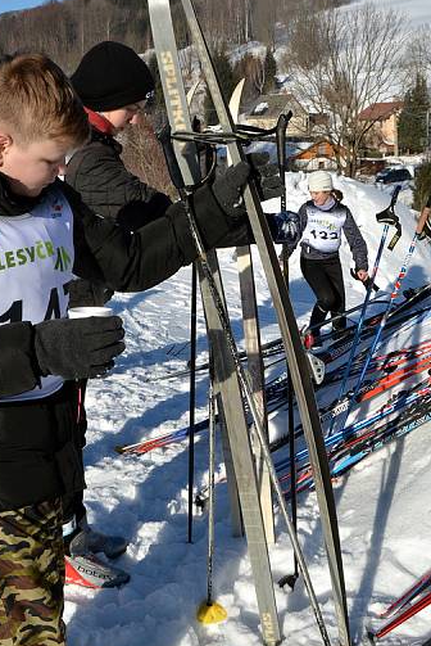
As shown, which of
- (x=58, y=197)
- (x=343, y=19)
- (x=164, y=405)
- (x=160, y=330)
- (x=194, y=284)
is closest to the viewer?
(x=58, y=197)

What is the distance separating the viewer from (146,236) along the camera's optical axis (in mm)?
2420

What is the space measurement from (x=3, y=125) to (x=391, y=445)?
10.1 ft

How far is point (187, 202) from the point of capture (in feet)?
7.83

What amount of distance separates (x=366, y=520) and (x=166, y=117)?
6.81 feet

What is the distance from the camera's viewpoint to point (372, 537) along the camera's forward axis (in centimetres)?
335

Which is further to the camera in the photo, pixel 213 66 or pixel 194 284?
pixel 194 284

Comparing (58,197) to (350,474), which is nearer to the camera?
(58,197)

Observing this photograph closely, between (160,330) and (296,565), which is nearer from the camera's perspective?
(296,565)

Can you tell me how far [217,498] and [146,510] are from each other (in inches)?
15.3

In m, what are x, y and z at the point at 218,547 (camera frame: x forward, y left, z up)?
(3.45, -0.01, -1.05)

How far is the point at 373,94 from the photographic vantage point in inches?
1628

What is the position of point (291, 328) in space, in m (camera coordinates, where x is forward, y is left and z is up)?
(2.47, -0.26, -0.02)

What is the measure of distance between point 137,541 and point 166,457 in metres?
1.00

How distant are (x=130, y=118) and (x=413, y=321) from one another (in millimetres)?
4485

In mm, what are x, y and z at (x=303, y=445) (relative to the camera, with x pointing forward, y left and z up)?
(4694, -560, -778)

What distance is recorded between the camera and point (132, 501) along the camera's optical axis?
4.03m

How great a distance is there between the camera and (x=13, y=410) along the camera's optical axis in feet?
6.15

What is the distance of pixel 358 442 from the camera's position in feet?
13.6

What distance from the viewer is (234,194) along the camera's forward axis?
2359mm

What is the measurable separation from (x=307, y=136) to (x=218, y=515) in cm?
4339

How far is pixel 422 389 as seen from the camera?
4.70m

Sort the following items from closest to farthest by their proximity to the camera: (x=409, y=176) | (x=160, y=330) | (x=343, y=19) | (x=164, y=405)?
(x=164, y=405)
(x=160, y=330)
(x=409, y=176)
(x=343, y=19)
